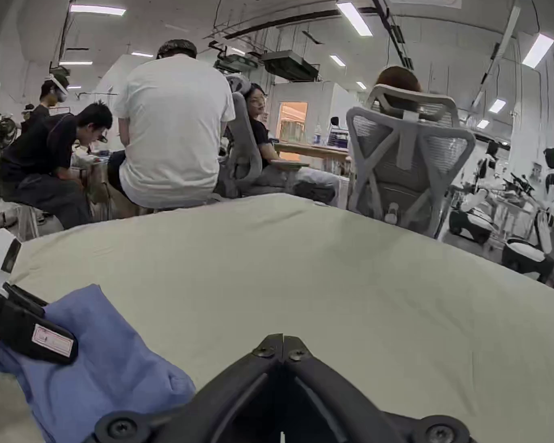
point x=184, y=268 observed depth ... 408 millimetres
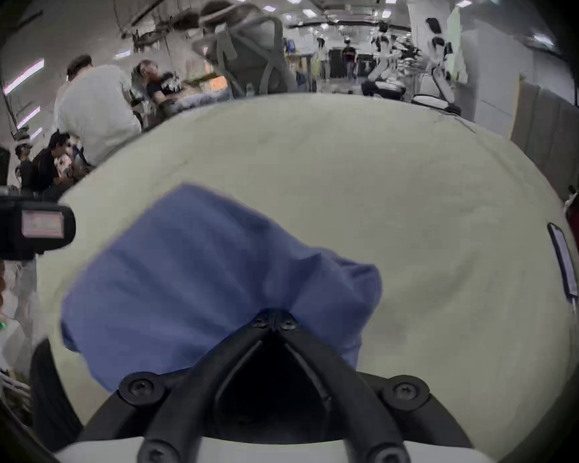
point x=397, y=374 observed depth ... 83 millimetres
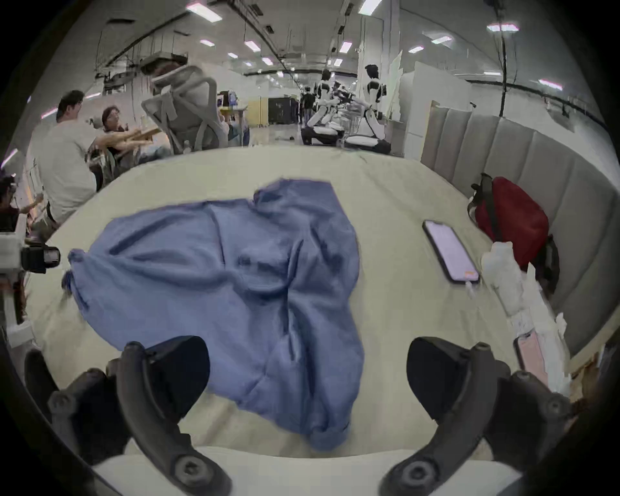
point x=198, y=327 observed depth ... 166 millimetres
